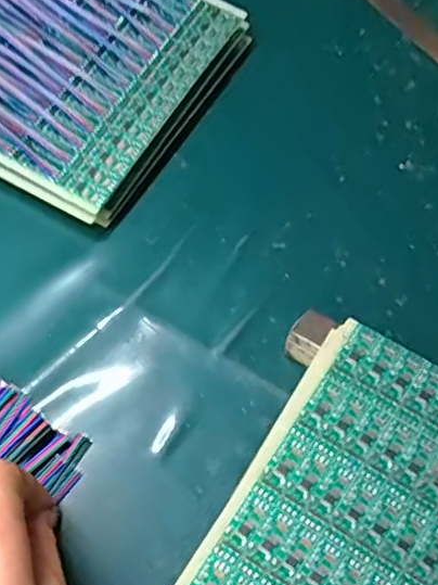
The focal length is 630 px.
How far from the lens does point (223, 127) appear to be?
0.421m

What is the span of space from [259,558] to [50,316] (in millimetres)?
179

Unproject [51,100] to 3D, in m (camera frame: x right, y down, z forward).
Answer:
(-0.099, -0.109, 0.392)

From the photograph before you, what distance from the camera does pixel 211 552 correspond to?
10.14 inches

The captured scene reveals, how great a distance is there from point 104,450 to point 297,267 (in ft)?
0.504

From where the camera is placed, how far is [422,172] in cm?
41.1

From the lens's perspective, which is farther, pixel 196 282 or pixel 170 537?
pixel 196 282

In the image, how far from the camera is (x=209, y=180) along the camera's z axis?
0.403 m

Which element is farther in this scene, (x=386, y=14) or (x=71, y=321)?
(x=386, y=14)

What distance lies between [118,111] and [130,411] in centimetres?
18.1

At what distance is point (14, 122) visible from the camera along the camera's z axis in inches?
15.02

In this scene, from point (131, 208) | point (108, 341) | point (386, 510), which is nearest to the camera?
point (386, 510)

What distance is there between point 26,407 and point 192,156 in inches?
7.40

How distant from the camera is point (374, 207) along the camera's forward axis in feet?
1.303

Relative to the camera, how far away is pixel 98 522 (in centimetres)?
29.7

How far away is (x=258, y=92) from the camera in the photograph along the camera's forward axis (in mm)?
435

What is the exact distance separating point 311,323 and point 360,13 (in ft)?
0.808

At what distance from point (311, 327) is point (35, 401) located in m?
0.150

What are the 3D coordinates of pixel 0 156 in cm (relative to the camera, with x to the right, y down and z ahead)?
(-12.7, -7.6, 37.9)

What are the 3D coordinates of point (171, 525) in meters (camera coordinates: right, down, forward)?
(-0.023, 0.116, 0.297)

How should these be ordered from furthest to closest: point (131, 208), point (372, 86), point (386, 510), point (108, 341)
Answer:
1. point (372, 86)
2. point (131, 208)
3. point (108, 341)
4. point (386, 510)

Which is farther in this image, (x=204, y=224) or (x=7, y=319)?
(x=204, y=224)

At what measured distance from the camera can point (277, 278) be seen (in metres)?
0.374
